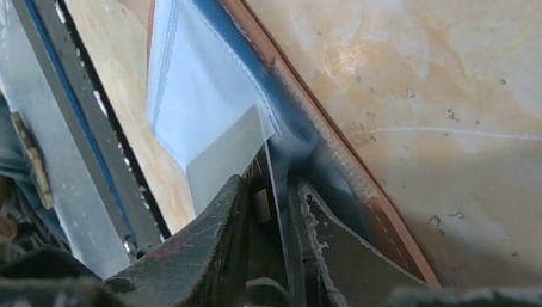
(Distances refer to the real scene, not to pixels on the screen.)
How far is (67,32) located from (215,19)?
22.3cm

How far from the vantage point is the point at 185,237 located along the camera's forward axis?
0.099 meters

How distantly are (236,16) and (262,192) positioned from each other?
0.049 meters

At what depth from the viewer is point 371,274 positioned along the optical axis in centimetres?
8.1

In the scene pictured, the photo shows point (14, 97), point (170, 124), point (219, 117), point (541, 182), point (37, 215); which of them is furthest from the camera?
point (37, 215)

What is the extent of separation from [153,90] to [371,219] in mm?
112

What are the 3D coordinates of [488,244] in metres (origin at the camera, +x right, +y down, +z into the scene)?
(0.043, 0.018, 0.102)

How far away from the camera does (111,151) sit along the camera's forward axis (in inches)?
13.68

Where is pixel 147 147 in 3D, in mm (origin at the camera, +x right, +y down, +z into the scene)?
(-66, -4, 281)

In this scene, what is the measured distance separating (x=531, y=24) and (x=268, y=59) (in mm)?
73

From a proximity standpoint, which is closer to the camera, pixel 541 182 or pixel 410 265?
pixel 541 182

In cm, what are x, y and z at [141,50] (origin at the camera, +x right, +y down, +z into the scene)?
(-5.7, -4.6, 22.8)

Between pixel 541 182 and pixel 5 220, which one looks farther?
pixel 5 220

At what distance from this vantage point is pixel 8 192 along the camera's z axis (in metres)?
1.128

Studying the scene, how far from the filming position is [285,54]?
13.3 centimetres

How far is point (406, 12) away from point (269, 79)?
0.160 ft

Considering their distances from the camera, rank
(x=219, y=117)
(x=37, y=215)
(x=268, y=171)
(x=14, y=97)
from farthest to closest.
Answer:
1. (x=37, y=215)
2. (x=14, y=97)
3. (x=219, y=117)
4. (x=268, y=171)

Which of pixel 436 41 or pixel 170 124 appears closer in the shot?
pixel 436 41

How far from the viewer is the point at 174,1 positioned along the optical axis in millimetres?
154

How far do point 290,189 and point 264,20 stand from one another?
45mm

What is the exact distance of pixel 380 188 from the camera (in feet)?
0.405

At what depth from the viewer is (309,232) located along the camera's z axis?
0.104 meters

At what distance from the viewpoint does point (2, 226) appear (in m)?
1.103
